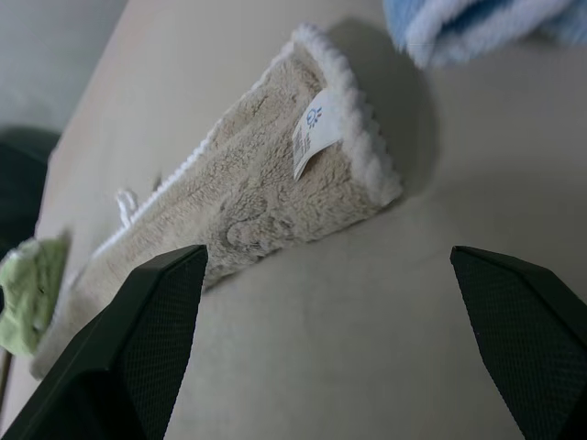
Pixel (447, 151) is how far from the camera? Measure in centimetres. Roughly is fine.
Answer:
About 12 cm.
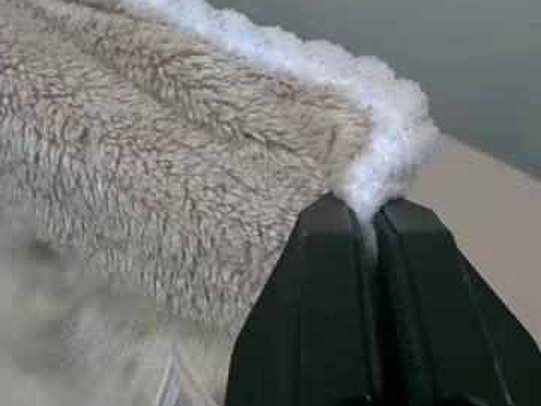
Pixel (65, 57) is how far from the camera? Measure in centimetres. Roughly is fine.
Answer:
About 11 cm.
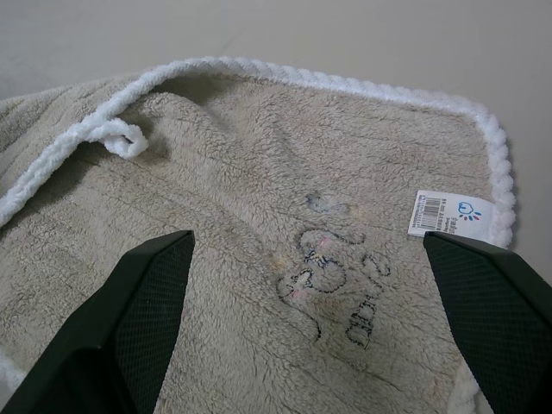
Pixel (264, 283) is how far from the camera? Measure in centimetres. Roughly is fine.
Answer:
About 15 cm.
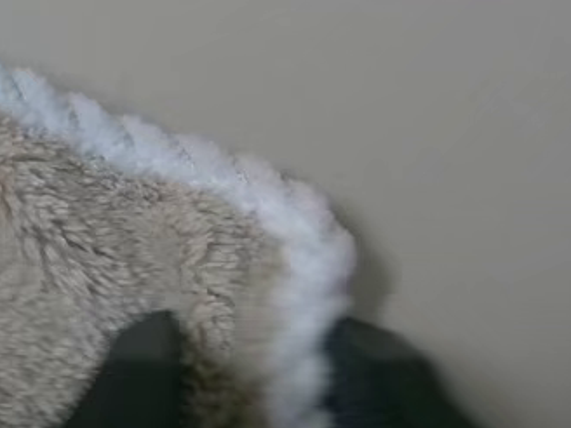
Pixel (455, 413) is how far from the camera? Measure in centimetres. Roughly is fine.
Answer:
About 8 cm.
